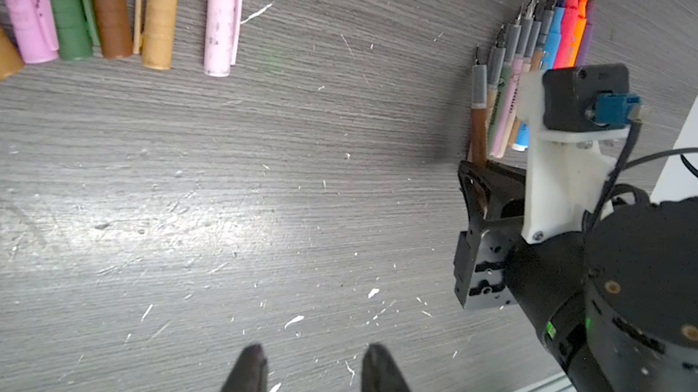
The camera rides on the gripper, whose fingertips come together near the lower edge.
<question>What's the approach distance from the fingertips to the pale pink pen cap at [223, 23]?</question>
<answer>About 0.147 meters.</answer>
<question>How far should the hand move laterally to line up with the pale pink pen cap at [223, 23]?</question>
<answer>Left: 0.041 meters.</answer>
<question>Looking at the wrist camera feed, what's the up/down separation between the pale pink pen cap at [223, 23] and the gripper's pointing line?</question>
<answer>Up: 0.041 meters.</answer>
